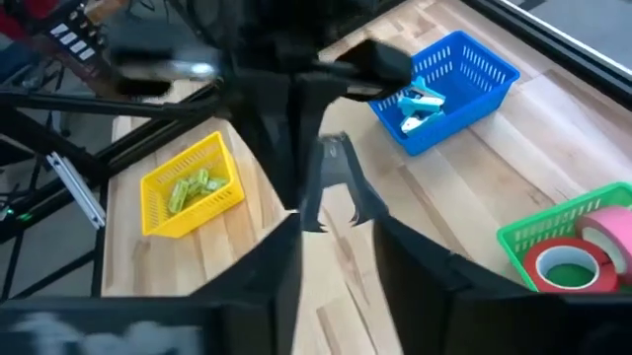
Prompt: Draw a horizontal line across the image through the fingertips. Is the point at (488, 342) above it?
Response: no

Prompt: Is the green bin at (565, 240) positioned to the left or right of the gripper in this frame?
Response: right

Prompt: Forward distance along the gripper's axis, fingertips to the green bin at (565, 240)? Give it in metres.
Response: 0.148

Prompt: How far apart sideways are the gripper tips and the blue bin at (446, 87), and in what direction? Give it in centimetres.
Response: right by 17.4

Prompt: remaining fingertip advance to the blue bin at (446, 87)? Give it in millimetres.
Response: 369

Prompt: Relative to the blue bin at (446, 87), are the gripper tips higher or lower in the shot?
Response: lower

